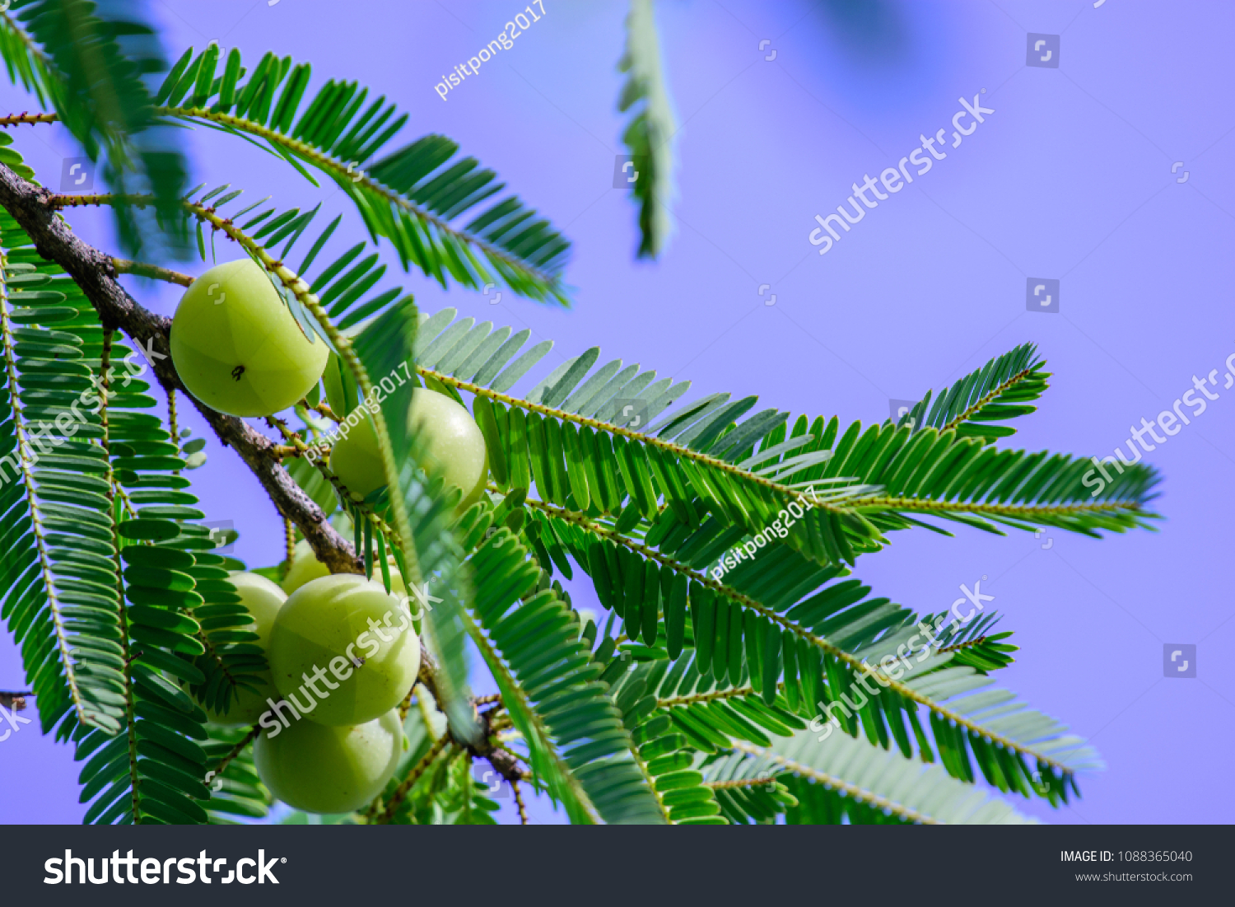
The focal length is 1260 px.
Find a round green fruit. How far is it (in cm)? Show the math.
Location: (242, 343)
Opposite edges: (194, 281), (291, 405)
Size in the image = sqrt((291 - 194)^2 + (405 - 281)^2) = 157 px
Physical size ≈ 2.8 cm
Distance = focal length * physical size / size in the image = 1260 * 2.8 / 157 = 22.5 cm
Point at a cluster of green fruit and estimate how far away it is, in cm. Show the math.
Location: (311, 600)
Opposite edges: (259, 266), (356, 807)
Size in the image = sqrt((356 - 259)^2 + (807 - 266)^2) = 550 px
Physical size ≈ 10.1 cm
Distance = focal length * physical size / size in the image = 1260 * 10.1 / 550 = 23.1 cm
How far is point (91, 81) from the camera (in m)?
0.131
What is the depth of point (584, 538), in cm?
25.3
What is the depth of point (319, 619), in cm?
23.1
